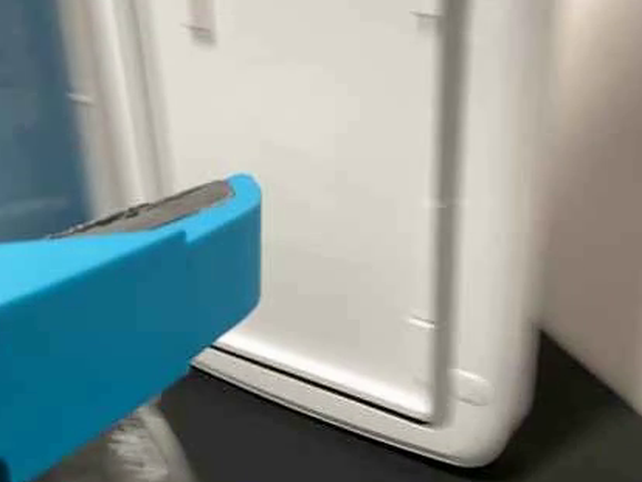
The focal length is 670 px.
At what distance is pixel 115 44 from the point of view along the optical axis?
414 millimetres

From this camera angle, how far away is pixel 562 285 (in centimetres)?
44.8

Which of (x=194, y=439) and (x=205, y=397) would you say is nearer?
(x=194, y=439)

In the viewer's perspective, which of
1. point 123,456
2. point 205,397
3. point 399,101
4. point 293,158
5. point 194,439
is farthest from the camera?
point 205,397

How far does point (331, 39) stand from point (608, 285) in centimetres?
21.8

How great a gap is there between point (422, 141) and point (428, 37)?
4.3 centimetres

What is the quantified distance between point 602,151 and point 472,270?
141mm

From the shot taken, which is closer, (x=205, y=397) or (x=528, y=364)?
(x=528, y=364)

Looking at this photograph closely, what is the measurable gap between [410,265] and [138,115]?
20.1 cm

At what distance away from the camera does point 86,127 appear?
0.478 m

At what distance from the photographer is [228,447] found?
1.258ft

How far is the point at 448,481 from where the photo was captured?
0.349 metres

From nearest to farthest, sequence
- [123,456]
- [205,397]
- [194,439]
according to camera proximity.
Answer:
1. [123,456]
2. [194,439]
3. [205,397]

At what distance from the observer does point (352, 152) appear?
0.330 meters

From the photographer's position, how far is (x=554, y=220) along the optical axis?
1.465 ft

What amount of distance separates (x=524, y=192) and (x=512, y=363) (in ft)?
0.274

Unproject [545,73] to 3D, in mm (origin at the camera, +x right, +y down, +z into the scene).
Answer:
(86, -65, 275)

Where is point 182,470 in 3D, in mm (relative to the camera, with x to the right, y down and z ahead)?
(-58, 97, 277)

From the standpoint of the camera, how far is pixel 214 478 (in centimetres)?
36.1

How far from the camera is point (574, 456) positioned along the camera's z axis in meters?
0.360

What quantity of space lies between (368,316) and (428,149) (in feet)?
0.319

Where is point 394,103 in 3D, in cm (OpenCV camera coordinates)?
(3.2, -6.1, 30.8)

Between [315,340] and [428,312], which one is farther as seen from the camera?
[315,340]
